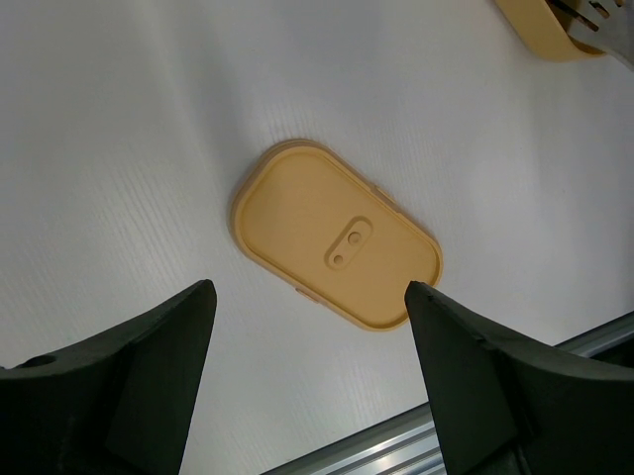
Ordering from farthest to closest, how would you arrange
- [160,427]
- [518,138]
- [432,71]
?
[518,138], [432,71], [160,427]

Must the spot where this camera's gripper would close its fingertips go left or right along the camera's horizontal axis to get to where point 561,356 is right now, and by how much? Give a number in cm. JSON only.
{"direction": "right", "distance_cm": 5.2}

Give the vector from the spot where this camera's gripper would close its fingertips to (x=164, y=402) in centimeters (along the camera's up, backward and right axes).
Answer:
(-2.2, 5.1, -3.7)

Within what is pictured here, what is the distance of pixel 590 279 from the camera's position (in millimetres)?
400

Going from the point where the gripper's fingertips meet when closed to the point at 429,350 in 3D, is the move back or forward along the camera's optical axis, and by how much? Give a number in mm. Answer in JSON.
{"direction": "back", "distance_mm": 25}

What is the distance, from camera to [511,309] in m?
0.383

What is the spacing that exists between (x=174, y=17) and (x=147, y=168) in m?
0.097

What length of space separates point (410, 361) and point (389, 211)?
0.510ft

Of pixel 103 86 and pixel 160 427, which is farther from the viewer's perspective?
pixel 103 86

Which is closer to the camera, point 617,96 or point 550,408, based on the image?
point 550,408

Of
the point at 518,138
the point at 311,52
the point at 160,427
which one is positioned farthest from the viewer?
the point at 518,138

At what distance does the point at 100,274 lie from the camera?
0.272 m

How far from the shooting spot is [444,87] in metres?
0.297

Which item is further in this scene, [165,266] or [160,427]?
[165,266]

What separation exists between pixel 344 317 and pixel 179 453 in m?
0.225

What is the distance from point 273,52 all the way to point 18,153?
0.175 meters

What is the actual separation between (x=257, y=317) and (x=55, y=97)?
0.667ft

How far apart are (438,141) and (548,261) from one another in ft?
0.585

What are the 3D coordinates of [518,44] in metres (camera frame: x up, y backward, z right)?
(0.156, -0.303, 0.159)

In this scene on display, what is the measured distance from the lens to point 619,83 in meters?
0.337

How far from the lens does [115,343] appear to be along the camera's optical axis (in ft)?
0.276

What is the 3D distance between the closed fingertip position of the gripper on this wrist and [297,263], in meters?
0.153

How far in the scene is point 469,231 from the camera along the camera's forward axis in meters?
0.343

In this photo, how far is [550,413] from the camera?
0.203 feet

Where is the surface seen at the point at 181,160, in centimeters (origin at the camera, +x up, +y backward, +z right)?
(5.5, -26.4, -9.4)

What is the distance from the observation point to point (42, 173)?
24.5 centimetres

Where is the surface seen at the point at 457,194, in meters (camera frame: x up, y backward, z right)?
(0.040, -0.328, 0.118)
